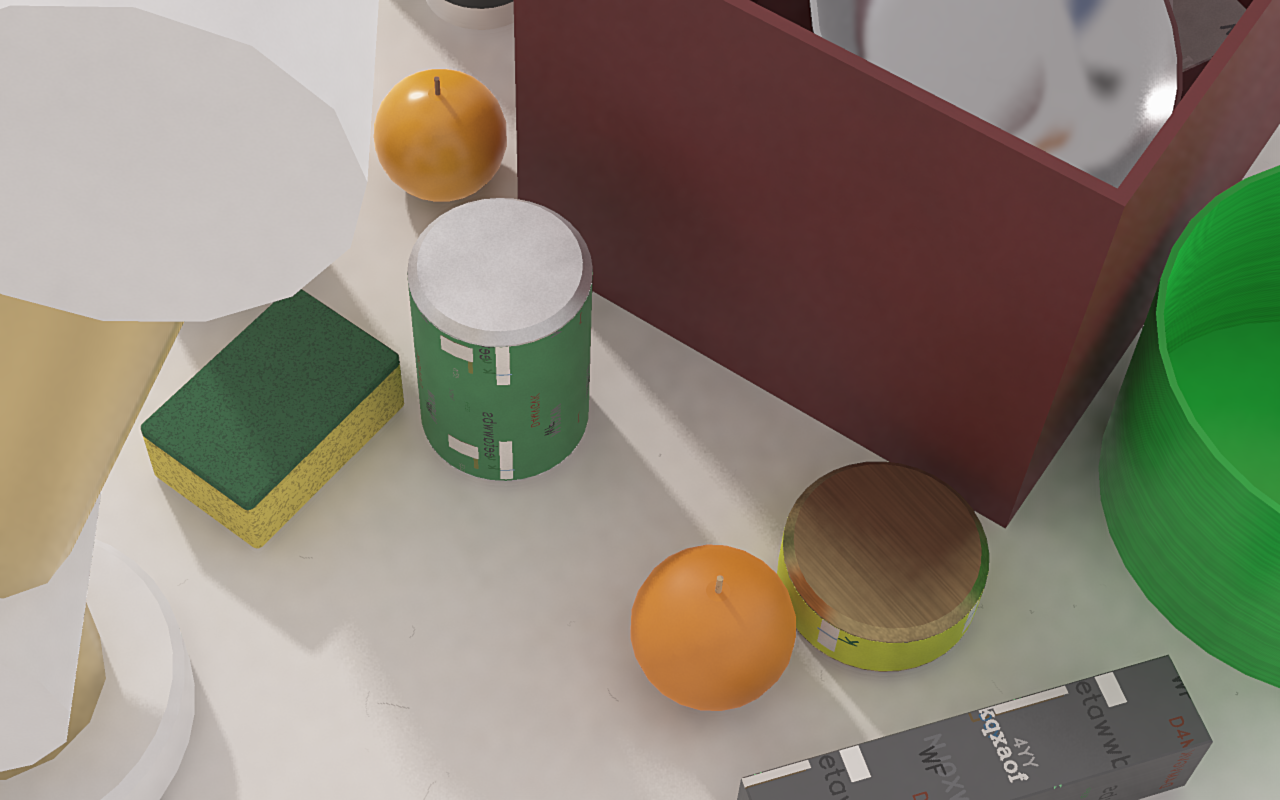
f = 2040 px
Operator: Estimate the camera's range to the can @ x=502, y=337.
Robot: 794 mm
Operator: For my depth test, please say which of the point at x=1167, y=749 and the point at x=1257, y=438 is the farther object.
Robot: The point at x=1257, y=438
Operator: Give me the depth of the point at x=1121, y=80.
Robot: 916 mm
Operator: I'd like the distance from the camera to the point at x=498, y=260.
Robot: 812 mm
Operator: So how far away from us is the sponge @ x=274, y=416 in this picture?
Robot: 852 mm
Operator: Depth reading at the point at x=135, y=566?
Robot: 817 mm
